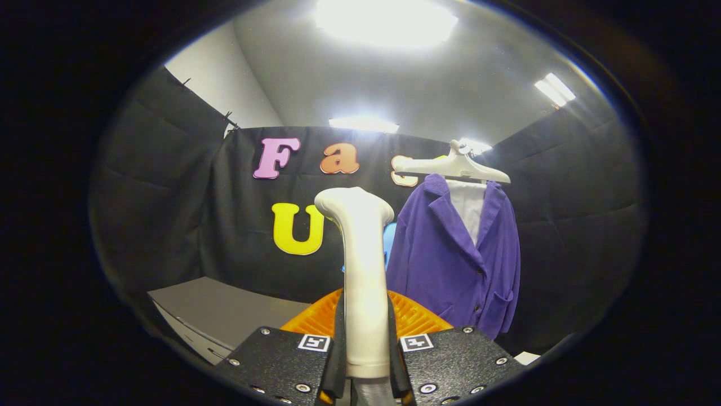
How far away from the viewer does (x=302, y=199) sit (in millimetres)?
947

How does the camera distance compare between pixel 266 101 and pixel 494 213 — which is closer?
pixel 494 213

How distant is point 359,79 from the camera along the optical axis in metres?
1.590

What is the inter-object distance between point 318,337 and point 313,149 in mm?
1113

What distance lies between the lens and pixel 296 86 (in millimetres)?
1588

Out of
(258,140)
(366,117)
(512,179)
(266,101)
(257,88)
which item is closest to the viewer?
(512,179)

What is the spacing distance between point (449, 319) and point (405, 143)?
1172 mm

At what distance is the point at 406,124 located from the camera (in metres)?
2.656

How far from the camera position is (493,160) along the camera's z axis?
1004 millimetres

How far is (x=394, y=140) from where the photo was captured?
1162 mm

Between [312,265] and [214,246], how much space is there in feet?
1.919

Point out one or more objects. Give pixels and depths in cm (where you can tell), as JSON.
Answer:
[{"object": "white ceiling", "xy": [428, 84], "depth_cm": 159.8}, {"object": "purple jacket", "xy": [456, 265], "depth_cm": 37.2}, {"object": "garment steamer", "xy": [363, 265]}, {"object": "white hanger", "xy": [453, 166]}, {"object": "booth wall", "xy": [169, 197]}, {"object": "grey table", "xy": [225, 309]}]

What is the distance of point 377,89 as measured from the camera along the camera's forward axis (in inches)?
70.71

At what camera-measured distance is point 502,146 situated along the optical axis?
916 mm

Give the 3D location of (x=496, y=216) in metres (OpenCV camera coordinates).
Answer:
(0.344, 0.020, 0.394)

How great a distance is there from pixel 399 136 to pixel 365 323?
4.279 feet

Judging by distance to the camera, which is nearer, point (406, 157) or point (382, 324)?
point (382, 324)

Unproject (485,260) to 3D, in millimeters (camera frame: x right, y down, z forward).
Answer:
(298, 141, 369)
